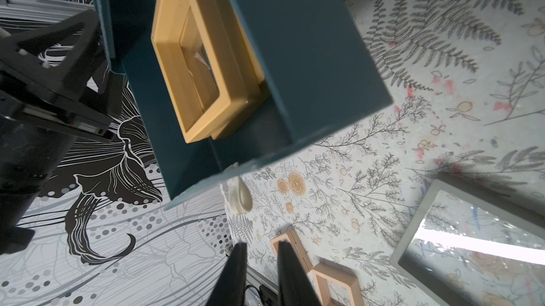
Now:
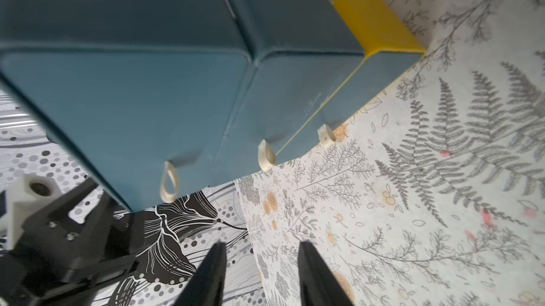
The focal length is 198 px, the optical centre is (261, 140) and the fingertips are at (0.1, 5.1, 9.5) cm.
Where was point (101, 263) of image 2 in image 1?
[80, 104]
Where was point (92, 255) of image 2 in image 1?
[72, 89]
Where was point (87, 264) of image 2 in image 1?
[67, 95]
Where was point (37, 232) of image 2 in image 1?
[5, 56]
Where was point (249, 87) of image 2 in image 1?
out of view
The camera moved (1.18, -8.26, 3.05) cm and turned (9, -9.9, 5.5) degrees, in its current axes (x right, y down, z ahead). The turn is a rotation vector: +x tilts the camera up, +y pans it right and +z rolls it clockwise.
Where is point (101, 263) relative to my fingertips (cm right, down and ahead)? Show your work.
In image 1: (80, 104)
Lens distortion: small, but non-square pixels can throw off triangulation
Depth ~ 16.8 cm
Right of the camera ~ -13.6 cm
Down from the camera ~ 9.8 cm
Offset = (right, down, depth) - fingertips = (-13.6, 9.8, 16.8) - (0.1, 5.1, 9.5) = (-13.7, 4.7, 7.3) cm
Between the fingers? no
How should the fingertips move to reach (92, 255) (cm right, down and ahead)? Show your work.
In image 1: (72, 89)
Lens distortion: small, but non-square pixels can throw off triangulation
Depth ~ 15.8 cm
Right of the camera ~ -13.6 cm
Down from the camera ~ 8.7 cm
Offset = (right, down, depth) - fingertips = (-13.6, 8.7, 15.8) - (0.1, 5.1, 9.5) = (-13.7, 3.6, 6.3) cm
Between the fingers? no
